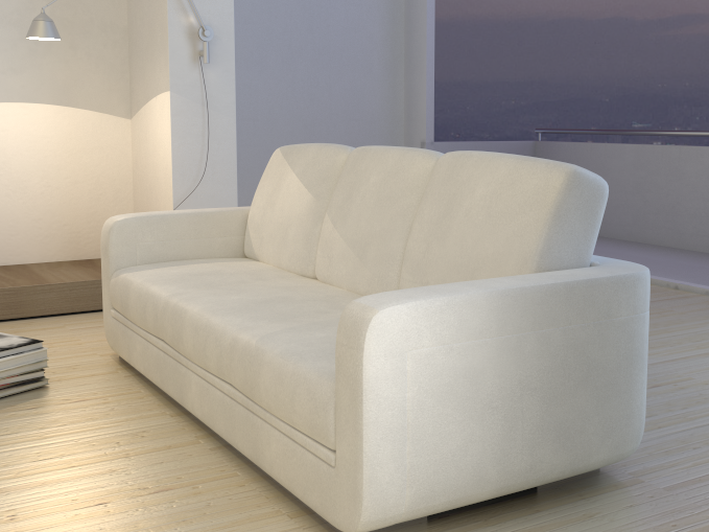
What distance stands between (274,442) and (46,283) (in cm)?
253

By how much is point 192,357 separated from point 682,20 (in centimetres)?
833

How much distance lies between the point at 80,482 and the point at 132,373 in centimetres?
106

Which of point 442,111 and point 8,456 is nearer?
point 8,456

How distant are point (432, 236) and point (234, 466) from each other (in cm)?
86

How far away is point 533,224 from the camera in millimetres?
2371

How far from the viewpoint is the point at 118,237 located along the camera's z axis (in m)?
3.71

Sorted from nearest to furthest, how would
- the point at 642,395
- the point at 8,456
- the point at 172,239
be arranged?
the point at 642,395 → the point at 8,456 → the point at 172,239

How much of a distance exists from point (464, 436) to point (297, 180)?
1725 millimetres

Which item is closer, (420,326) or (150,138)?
(420,326)

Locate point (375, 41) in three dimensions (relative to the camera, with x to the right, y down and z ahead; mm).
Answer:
(167, -1793, 7345)

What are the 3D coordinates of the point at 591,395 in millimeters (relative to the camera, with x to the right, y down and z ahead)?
(589, 322, 2280)

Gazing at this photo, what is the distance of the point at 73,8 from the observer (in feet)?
16.7

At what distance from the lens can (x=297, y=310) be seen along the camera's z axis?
2793mm

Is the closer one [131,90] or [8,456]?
[8,456]

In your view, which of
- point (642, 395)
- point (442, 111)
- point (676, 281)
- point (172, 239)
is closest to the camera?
point (642, 395)

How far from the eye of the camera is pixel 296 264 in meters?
3.48

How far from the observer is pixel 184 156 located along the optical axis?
15.6ft

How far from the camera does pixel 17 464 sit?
2.64m

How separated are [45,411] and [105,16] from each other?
2.80 m

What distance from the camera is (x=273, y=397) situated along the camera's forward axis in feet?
7.65

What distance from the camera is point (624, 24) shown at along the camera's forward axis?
9813mm

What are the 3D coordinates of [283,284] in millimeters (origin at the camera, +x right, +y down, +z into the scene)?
(-243, 64, 3213)
